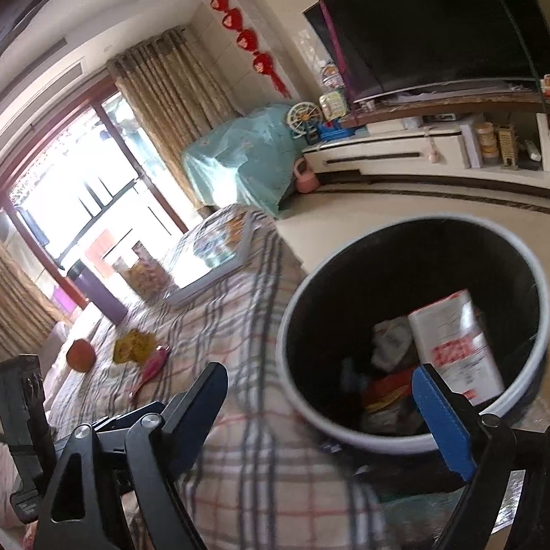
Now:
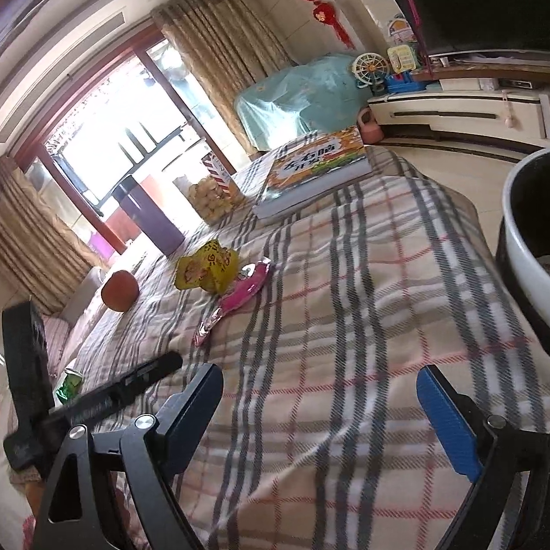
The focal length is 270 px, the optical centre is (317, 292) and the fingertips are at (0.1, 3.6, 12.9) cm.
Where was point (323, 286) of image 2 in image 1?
[190, 367]
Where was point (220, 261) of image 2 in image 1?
[140, 343]
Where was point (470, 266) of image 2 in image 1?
[251, 360]
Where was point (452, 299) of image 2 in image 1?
[235, 383]
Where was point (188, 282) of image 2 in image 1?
[122, 358]
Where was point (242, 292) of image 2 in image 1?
[152, 368]
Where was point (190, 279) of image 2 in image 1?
[123, 356]
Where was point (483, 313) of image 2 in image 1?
[246, 394]
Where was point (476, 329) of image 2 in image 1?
[241, 403]
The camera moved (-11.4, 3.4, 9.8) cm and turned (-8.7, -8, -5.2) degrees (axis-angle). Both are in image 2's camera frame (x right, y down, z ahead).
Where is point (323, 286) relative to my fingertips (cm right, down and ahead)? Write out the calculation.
In image 1: (190, 367)
Lens distortion: too large to triangulate
Estimated depth ≈ 20.0 cm
Right of the camera = (x − centre x) × depth ÷ focal length = (323 − 317) × 20.0 ÷ 270 = 0.4 cm
Down from the camera = (y − centre y) × depth ÷ focal length = (286 − 292) × 20.0 ÷ 270 = -0.4 cm
Offset = (right, down, depth) − fingertips = (0.4, -0.4, 20.0) − (0.1, 3.6, 12.9) = (0.3, -4.0, 7.1) cm
Is that point where the fingertips would close? no
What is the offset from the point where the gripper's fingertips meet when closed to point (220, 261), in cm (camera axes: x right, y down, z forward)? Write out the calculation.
In image 1: (140, 343)
Lens distortion: too large to triangulate
Estimated depth ≈ 27.3 cm
Right of the camera ≈ -10.4 cm
Down from the camera ≈ -3.4 cm
Offset = (right, down, depth) − fingertips = (-10.4, -3.4, 27.3) − (0.1, 3.6, 12.9) = (-10.5, -7.0, 14.4) cm
Is that point where the fingertips would close? no
